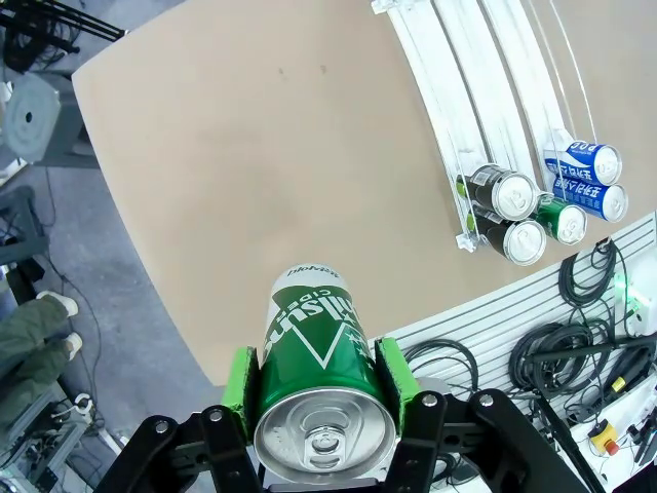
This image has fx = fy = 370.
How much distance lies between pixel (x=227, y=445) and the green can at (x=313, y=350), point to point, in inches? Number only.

2.1

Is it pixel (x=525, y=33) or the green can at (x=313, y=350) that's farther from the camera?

pixel (x=525, y=33)

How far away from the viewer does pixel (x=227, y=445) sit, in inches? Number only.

3.9

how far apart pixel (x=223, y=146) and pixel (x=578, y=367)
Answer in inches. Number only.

37.0

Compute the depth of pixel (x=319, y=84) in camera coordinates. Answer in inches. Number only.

18.6

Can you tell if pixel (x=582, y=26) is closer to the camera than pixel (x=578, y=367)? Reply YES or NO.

YES

